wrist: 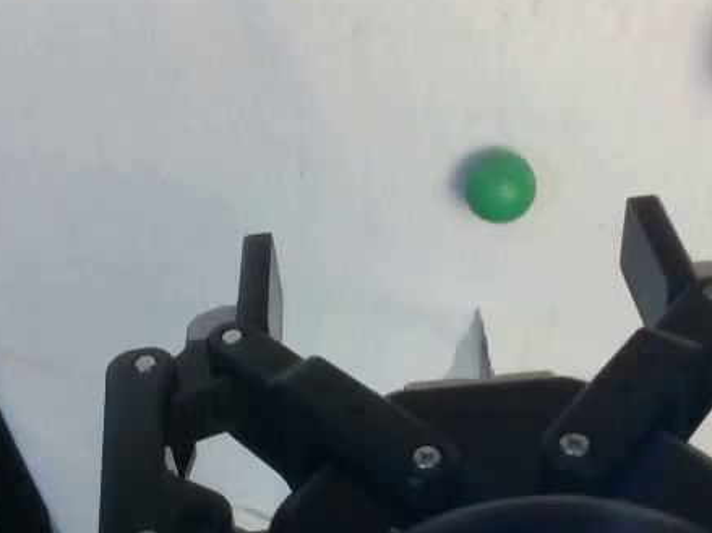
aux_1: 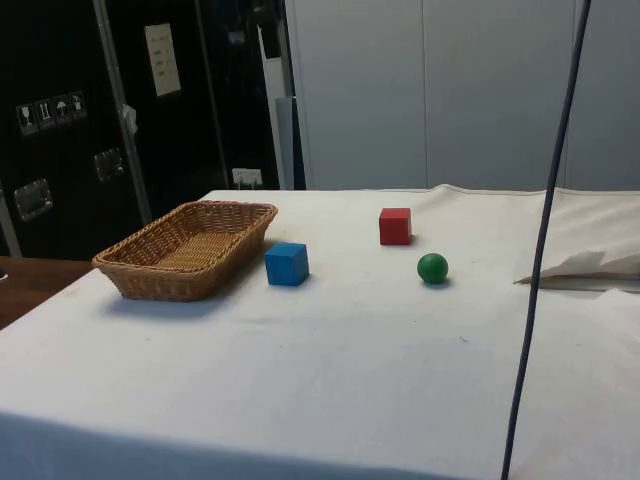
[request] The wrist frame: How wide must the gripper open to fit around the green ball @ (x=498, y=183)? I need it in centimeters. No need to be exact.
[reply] About 4 centimetres
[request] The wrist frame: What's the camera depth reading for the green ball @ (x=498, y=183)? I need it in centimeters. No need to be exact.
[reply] About 58 centimetres
